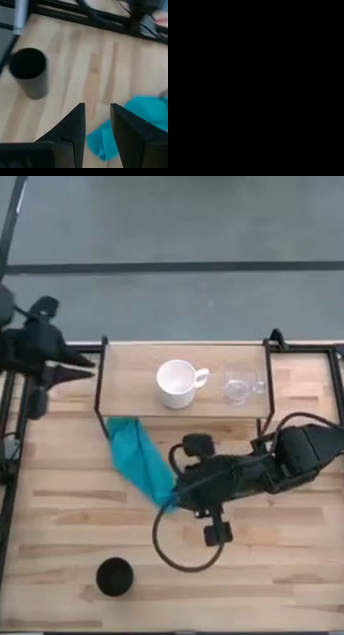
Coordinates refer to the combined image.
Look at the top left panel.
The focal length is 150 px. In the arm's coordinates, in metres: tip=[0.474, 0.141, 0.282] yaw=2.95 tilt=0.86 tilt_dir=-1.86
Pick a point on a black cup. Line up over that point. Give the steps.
Black cup: at (29, 72)
Spot straight below the gripper: (77, 149)
Gap right in the picture ≈ -0.125 m
Gap up in the picture ≈ 0.162 m
Picture right, in the arm's axes = (cos(yaw), sin(yaw)) = (cos(2.95), sin(2.95)) = (-0.982, 0.190)
Picture up, in the arm's axes = (-sin(yaw), cos(yaw)) = (-0.190, -0.982)
Move = gap right × picture right + gap up × picture up = -0.125 × (-0.982, 0.190) + 0.162 × (-0.190, -0.982) = (0.092, -0.183) m
New position = tip + move = (0.474, 0.141) + (0.092, -0.183) = (0.566, -0.042) m
Distance to move = √(0.092² + (-0.183)²) = 0.205 m
Already lined up (within 0.02 m)? 0.205 ≥ 0.02, so no
